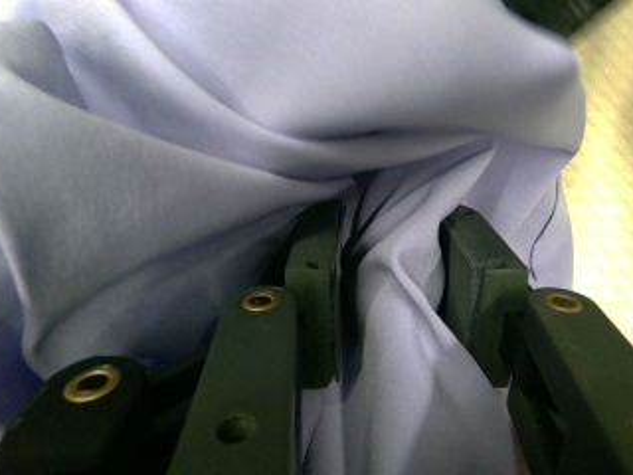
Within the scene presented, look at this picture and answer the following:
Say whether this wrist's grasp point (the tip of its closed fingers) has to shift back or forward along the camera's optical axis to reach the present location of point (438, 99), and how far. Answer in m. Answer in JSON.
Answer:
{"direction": "back", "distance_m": 0.026}

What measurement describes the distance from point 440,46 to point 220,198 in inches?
2.26

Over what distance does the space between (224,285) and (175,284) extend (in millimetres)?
11

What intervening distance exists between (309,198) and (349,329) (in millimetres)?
31

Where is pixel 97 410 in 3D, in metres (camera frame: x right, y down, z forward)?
(-0.028, 0.022, 0.057)

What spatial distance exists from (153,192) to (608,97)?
0.165 meters

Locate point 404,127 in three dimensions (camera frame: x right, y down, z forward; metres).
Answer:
(0.019, -0.023, 0.090)

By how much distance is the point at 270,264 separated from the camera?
103 millimetres

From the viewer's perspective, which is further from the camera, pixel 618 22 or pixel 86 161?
pixel 618 22

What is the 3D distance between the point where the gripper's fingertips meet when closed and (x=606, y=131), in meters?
0.107

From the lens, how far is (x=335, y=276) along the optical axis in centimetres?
8.1

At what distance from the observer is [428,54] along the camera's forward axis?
91 mm

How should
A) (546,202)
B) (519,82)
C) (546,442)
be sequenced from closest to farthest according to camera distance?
(546,442), (519,82), (546,202)

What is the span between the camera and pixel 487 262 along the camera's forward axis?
7.9cm

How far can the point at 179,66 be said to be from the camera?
8.8cm

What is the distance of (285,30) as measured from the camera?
0.083 meters

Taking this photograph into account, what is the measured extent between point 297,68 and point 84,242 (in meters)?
0.050

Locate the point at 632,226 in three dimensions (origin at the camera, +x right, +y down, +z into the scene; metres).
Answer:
(0.111, -0.004, 0.141)

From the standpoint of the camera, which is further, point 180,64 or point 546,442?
point 180,64

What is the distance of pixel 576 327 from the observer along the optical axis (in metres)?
0.063

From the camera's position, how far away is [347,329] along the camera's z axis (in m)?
0.096

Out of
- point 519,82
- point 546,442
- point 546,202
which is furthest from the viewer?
point 546,202

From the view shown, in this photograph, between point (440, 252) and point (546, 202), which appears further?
point (546, 202)

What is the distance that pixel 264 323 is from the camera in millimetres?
69

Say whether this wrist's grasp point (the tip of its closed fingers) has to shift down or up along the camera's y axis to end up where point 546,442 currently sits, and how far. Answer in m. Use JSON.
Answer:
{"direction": "down", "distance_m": 0.026}

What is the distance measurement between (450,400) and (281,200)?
0.170 ft

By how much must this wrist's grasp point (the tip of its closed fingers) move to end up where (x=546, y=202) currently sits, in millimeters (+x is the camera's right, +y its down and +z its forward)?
(46, -17, 8)
